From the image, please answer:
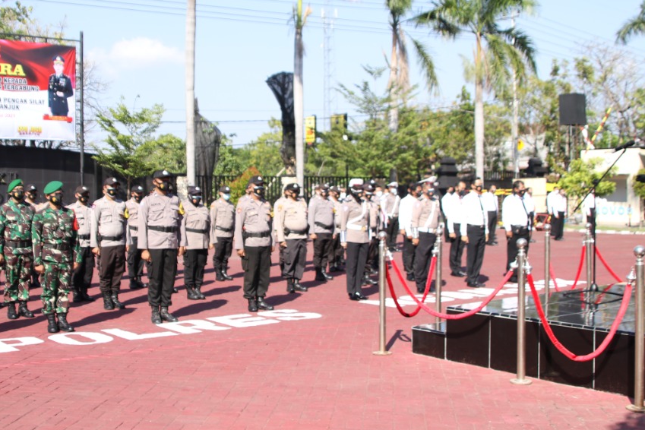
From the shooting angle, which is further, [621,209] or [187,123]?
[621,209]

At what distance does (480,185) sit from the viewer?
48.0ft

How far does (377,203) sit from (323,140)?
20598 mm

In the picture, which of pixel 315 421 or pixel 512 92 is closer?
pixel 315 421

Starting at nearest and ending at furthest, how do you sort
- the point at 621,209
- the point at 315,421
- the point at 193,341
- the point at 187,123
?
the point at 315,421, the point at 193,341, the point at 187,123, the point at 621,209

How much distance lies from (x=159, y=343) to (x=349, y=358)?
7.83 feet

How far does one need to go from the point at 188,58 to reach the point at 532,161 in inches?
570

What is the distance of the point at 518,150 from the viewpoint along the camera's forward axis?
46780mm

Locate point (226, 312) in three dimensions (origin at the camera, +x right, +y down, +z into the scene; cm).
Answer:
(-148, 149, 1147)

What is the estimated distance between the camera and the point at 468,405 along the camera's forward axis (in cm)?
664

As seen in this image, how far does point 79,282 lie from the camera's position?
1246 centimetres

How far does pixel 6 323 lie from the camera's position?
34.1 feet

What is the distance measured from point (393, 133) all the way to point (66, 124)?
14679 millimetres

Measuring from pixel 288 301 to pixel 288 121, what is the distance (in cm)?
1467

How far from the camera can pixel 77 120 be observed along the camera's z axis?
23.9m

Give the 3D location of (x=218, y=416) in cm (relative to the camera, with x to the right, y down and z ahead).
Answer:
(-86, 167, 623)

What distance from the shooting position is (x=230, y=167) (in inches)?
1889

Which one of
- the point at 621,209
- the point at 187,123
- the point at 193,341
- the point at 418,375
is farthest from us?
the point at 621,209

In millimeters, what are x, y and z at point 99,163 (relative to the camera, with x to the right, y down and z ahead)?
(-7802, -1794, 25866)

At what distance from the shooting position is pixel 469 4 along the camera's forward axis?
28.3 meters

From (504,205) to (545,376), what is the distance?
660 centimetres

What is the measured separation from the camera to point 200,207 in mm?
12340
